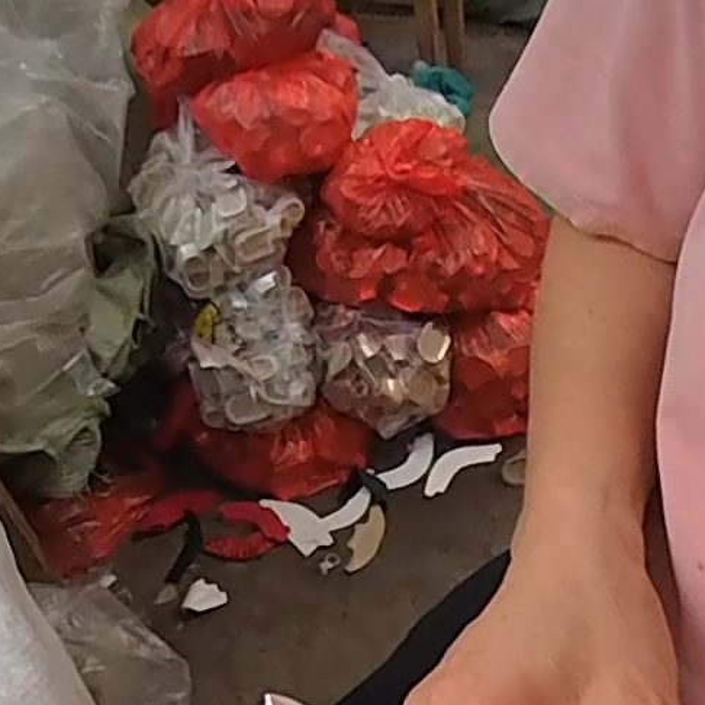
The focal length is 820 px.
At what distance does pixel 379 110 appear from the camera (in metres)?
1.200

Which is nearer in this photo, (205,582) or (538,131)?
(538,131)

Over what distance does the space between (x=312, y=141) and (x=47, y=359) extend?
1.411ft

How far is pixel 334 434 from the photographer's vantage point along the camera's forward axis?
1172mm

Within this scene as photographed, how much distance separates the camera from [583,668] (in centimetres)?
20.9

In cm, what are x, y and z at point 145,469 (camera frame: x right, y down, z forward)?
(-29.9, 16.9, 119.6)

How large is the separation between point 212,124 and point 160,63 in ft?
0.380

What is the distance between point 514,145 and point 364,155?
778 millimetres

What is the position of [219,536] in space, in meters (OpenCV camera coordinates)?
(-0.186, 0.258, 1.153)

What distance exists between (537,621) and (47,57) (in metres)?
1.125

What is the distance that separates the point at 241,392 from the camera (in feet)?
3.609

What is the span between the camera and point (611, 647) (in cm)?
21.1

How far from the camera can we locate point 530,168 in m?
0.335

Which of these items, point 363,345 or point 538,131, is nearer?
point 538,131

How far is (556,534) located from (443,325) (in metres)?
0.908

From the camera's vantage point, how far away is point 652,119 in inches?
10.90

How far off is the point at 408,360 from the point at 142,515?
0.440 metres

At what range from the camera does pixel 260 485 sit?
1.192 meters

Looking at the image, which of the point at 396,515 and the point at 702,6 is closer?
the point at 702,6

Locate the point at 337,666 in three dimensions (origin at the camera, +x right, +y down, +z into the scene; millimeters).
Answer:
(-19, 393, 1017)

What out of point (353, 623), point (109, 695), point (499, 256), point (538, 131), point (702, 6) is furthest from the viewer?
point (499, 256)

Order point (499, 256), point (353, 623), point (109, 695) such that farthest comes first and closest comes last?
point (499, 256) → point (353, 623) → point (109, 695)

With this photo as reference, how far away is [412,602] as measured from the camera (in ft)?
3.508
